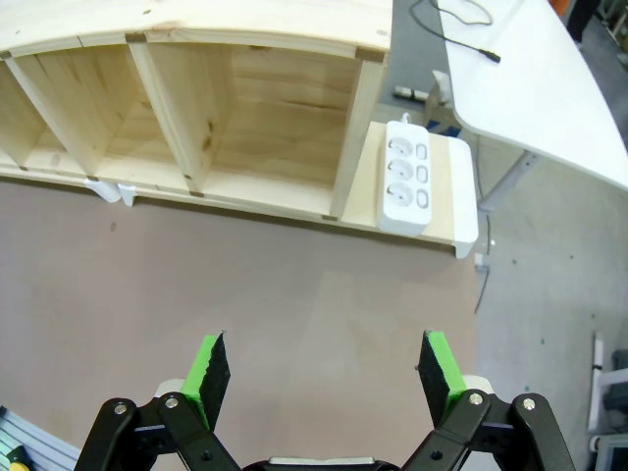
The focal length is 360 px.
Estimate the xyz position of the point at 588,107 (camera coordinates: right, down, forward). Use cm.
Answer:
(80.7, -40.0, 77.1)

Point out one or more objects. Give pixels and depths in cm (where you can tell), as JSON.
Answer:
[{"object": "white power strip", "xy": [406, 179], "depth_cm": 48.1}, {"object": "white side table", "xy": [530, 108], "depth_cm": 72.3}, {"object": "black cable", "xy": [491, 56]}]

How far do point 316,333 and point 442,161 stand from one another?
13.27 inches

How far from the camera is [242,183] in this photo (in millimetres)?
483

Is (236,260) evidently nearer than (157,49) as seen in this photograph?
No

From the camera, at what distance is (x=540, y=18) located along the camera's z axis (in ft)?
3.158

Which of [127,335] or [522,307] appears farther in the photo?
[522,307]

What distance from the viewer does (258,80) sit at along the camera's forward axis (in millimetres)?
496

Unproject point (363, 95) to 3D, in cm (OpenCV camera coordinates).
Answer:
(4.0, -12.0, 27.2)

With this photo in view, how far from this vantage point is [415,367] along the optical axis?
46.6cm

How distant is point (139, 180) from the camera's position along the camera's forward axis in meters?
0.476

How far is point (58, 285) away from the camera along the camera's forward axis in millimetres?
473

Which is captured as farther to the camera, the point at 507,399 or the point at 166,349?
the point at 507,399

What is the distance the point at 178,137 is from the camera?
0.368 metres

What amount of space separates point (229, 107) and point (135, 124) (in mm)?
164

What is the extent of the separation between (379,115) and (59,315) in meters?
1.789

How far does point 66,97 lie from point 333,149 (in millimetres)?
391

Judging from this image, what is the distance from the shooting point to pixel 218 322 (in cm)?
47.6
